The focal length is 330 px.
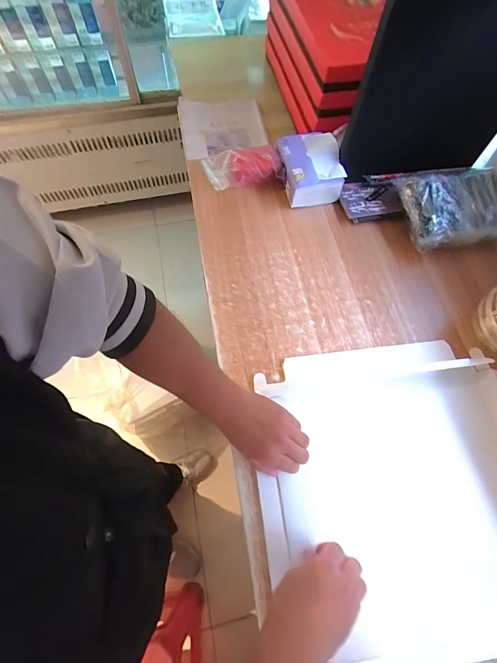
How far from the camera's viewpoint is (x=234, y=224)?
2.075 ft

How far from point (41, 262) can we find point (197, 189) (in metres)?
0.471

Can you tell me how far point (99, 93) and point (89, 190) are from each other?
40.8 centimetres

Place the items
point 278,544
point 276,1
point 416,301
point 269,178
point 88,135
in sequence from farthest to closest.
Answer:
point 88,135
point 276,1
point 269,178
point 416,301
point 278,544

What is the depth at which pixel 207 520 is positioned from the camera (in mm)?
1134

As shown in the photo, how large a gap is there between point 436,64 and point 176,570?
131.5cm

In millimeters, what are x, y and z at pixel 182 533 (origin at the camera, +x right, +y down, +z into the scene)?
(-228, 691, 1139)

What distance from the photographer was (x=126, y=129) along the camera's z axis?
117.0cm

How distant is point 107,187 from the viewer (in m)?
1.362

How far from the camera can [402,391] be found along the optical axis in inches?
20.01

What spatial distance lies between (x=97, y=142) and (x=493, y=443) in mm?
1403

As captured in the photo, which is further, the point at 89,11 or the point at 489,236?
the point at 89,11

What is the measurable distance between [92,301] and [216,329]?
0.980 feet

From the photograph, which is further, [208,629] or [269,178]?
[208,629]

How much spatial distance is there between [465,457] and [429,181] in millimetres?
459

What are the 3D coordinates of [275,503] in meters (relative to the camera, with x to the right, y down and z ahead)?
(0.036, 0.224, 0.434)

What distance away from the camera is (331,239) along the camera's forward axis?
1.938 ft

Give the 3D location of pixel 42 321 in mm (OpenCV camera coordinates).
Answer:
(-144, -7, 232)

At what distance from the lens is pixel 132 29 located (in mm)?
1222

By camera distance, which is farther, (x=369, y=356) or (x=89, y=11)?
(x=89, y=11)

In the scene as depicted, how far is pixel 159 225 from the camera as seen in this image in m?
1.512

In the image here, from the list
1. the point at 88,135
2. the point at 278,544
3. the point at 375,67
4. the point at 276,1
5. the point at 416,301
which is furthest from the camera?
the point at 88,135

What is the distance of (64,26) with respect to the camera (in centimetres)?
103.7
